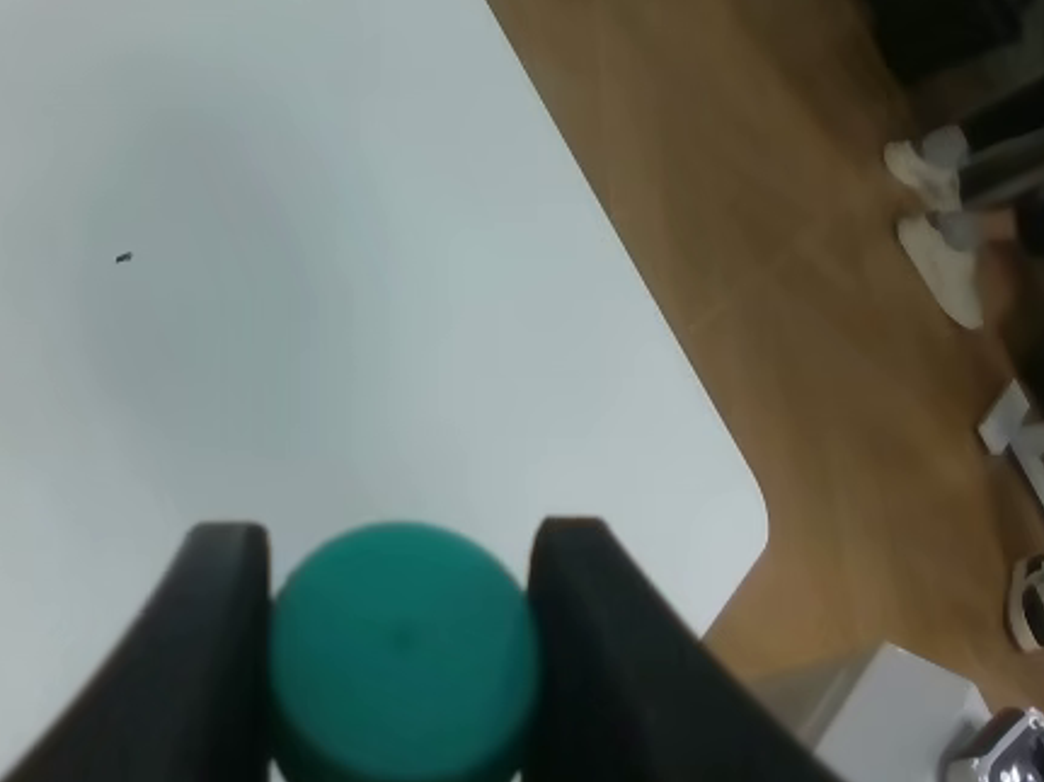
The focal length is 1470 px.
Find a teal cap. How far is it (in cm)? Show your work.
Location: (400, 635)
Endpoints: (270, 682), (536, 682)
Span in pixels = 536 - 270 = 266 px
Physical span ~ 1.9 cm
Depth = focal length * physical span / span in pixels = 1470 * 1.9 / 266 = 10.5 cm
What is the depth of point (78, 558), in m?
0.418
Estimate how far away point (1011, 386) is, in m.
3.101
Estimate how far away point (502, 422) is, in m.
0.583
